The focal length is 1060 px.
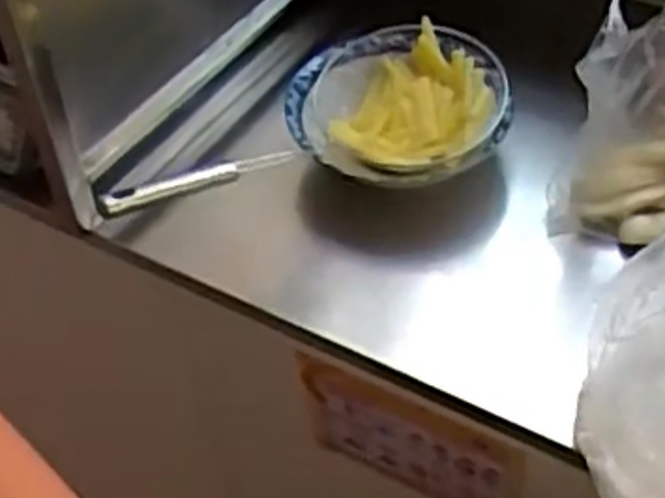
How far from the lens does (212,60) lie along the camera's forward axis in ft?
3.494

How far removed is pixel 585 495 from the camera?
81.2 cm

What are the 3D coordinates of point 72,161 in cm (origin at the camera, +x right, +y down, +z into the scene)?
(-22.0, -7.5, 92.0)

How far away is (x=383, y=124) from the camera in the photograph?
0.962 meters

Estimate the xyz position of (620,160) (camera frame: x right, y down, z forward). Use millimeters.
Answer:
(256, -79, 924)

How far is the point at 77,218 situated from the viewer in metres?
0.957

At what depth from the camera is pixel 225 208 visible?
94.9 centimetres

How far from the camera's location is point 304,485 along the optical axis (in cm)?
105.1

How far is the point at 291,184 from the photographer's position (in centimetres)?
93.7

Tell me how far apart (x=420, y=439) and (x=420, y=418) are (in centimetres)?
3.0

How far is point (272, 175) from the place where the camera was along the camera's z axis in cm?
93.6

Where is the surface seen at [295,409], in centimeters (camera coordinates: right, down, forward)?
(-3.4, 15.2, 102.1)

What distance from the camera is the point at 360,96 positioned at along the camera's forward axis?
1007 millimetres

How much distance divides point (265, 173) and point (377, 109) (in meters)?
0.133
